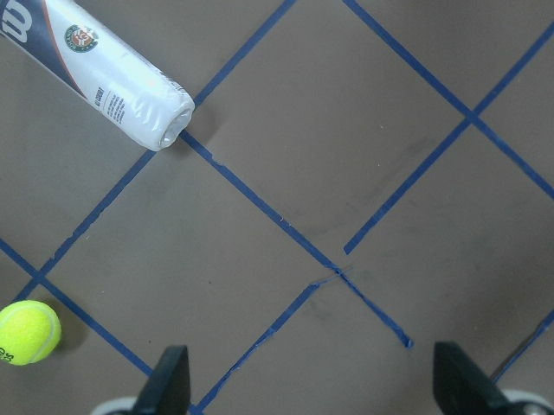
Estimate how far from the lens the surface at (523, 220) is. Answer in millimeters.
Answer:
Approximately 470 mm.
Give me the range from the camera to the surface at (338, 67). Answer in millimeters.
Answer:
458 mm.
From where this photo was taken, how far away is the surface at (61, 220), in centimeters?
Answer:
46.4 cm.
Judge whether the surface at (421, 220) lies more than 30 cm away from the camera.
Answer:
Yes
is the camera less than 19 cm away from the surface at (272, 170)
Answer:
No
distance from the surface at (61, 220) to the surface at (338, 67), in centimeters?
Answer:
Close to 36.4 cm.
